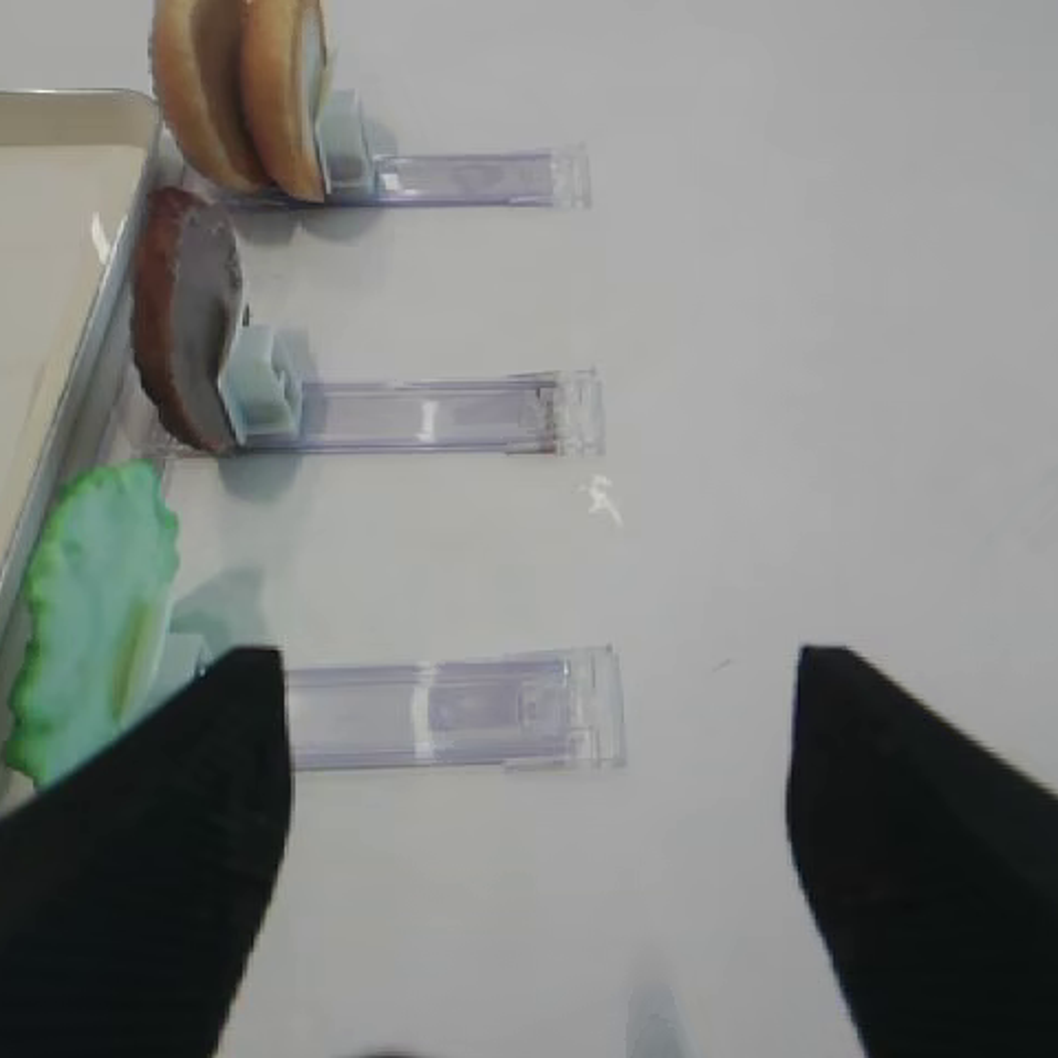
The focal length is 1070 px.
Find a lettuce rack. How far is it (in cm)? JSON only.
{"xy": [446, 710], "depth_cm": 34.8}
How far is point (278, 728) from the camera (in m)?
0.12
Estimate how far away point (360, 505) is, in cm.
39.9
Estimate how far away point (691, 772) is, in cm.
33.5
